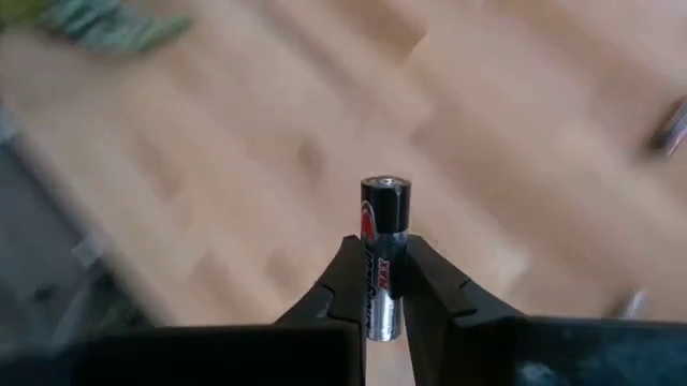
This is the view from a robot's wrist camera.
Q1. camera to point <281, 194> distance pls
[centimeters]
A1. 33.0 centimeters

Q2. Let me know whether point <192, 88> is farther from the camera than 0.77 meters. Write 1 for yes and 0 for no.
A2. 0

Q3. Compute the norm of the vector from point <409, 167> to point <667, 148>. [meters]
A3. 0.184 meters

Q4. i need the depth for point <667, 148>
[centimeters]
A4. 24.9 centimeters

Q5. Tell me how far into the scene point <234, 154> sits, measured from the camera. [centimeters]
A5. 34.2 centimeters

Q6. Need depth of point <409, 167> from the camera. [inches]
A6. 11.7 inches

